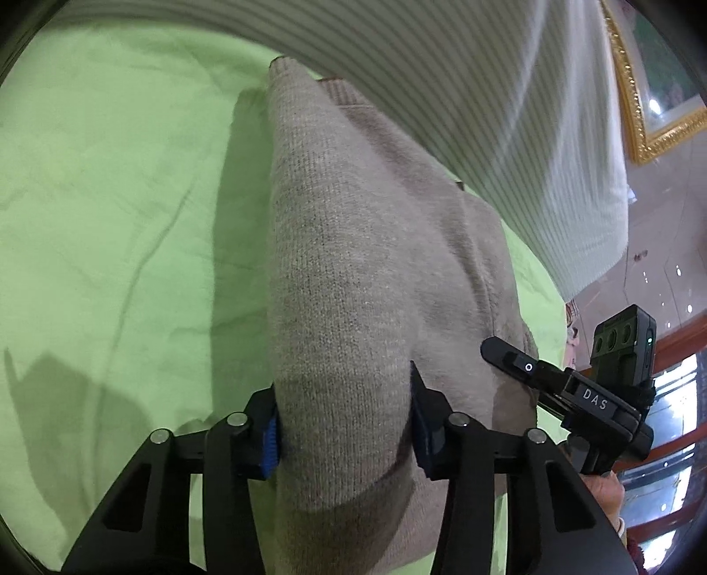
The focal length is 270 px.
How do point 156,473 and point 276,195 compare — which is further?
point 276,195

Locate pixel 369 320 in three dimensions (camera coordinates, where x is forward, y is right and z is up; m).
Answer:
(0.091, 0.007, -0.008)

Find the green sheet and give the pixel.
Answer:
(111, 199)

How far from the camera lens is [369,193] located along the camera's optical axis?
0.373ft

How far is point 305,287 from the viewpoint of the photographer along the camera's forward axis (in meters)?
0.09

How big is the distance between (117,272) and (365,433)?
0.14m

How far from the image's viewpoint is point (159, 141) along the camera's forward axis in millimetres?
123

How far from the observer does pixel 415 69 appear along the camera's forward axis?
159 millimetres

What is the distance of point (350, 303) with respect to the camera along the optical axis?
91 mm

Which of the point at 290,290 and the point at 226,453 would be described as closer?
the point at 226,453

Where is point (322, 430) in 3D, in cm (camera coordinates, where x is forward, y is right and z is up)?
(8.0, -0.8, -4.2)

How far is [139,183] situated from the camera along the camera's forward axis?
0.12 meters

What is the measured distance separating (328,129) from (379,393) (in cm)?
11.9

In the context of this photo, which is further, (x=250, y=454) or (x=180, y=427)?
(x=180, y=427)

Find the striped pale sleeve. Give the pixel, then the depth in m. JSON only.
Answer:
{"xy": [486, 89], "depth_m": 0.169}

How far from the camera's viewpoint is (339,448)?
0.259ft

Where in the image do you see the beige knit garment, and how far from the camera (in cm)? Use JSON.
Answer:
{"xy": [354, 248], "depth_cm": 9.8}

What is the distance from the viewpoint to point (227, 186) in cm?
15.0

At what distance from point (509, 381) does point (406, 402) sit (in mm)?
147

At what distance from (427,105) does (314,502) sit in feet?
0.93
